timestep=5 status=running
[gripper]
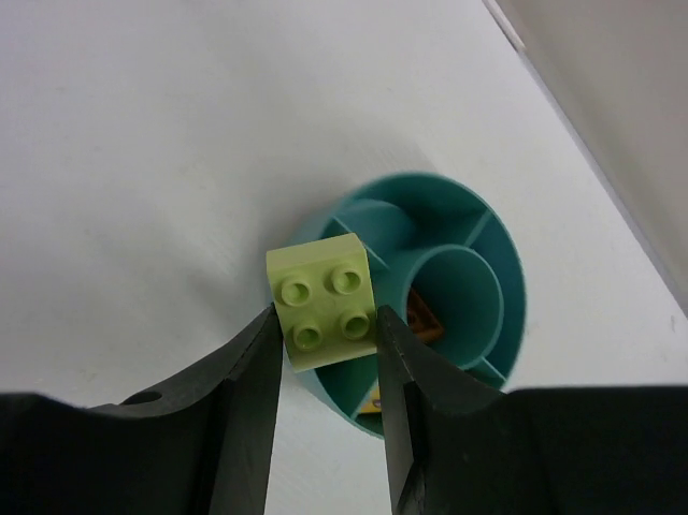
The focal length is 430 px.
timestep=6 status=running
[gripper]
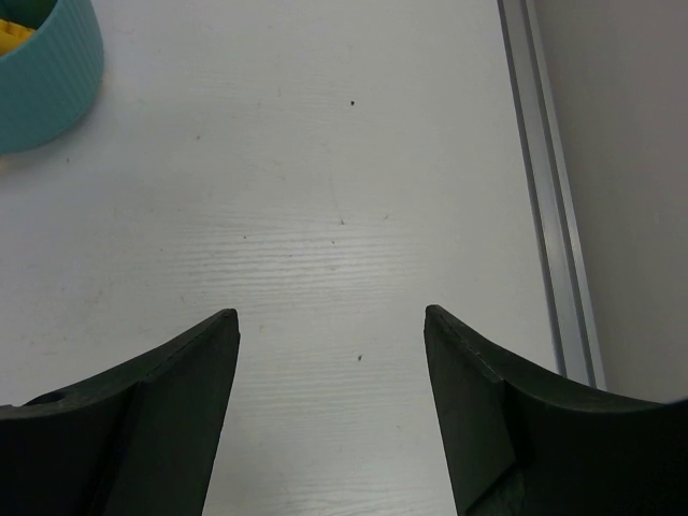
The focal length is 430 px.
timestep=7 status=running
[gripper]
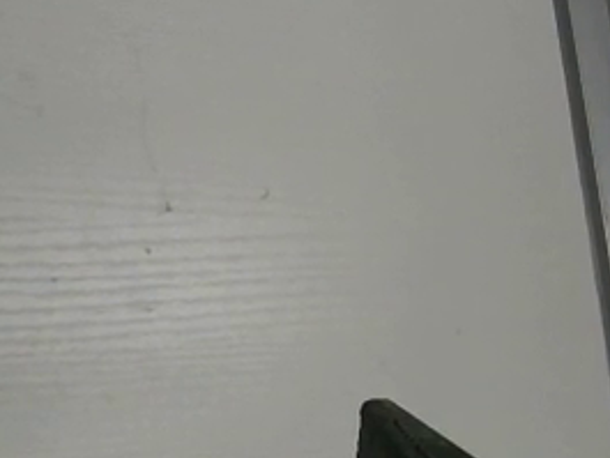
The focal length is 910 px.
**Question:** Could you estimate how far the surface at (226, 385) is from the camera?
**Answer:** 310mm

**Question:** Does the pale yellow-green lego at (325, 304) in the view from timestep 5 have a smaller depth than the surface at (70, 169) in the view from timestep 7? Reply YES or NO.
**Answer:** YES

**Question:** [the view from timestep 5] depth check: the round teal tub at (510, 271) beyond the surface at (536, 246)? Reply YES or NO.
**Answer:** NO

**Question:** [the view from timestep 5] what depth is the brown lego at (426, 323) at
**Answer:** 264mm

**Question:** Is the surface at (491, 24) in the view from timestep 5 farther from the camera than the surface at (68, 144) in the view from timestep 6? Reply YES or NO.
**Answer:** YES

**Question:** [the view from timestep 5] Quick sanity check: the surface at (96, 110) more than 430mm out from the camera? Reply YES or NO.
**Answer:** NO

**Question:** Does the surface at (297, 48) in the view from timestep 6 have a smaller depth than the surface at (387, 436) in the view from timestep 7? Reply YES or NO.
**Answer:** NO

